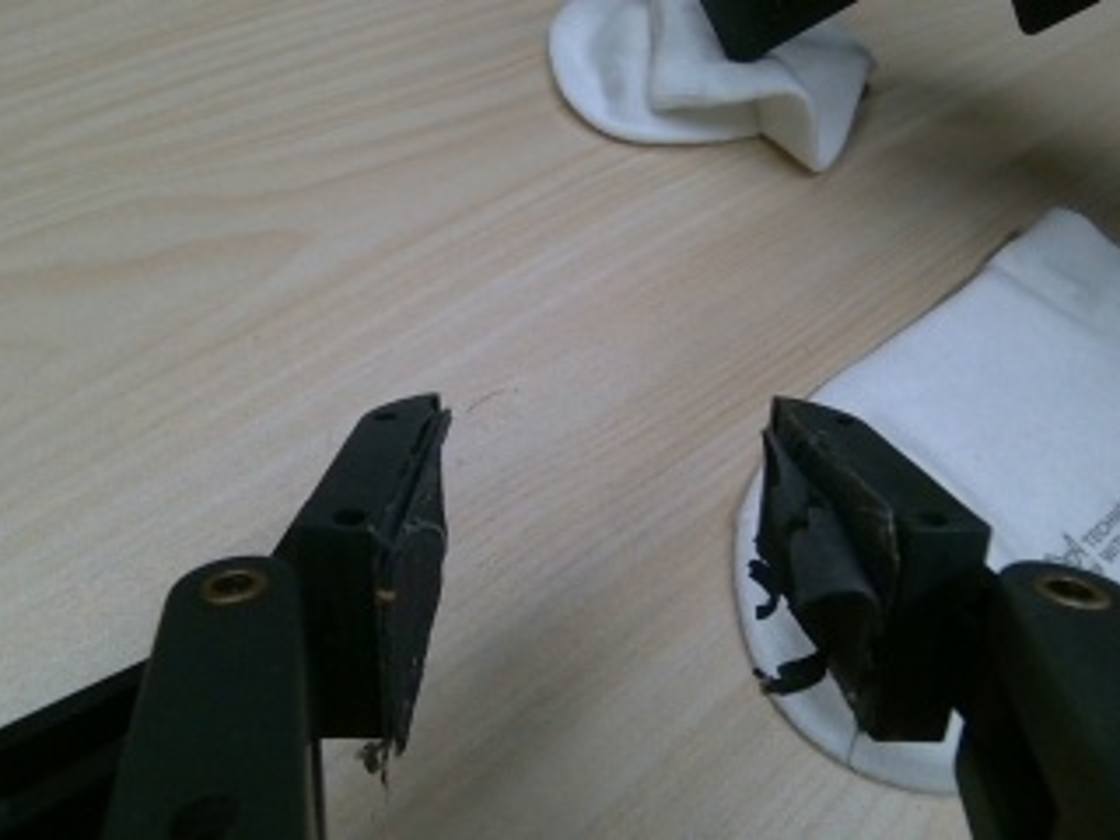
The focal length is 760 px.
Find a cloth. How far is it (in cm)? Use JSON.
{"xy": [652, 85], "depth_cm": 21.0}
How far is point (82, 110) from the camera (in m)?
0.183
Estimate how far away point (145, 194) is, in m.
0.172
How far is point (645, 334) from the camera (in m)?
0.174
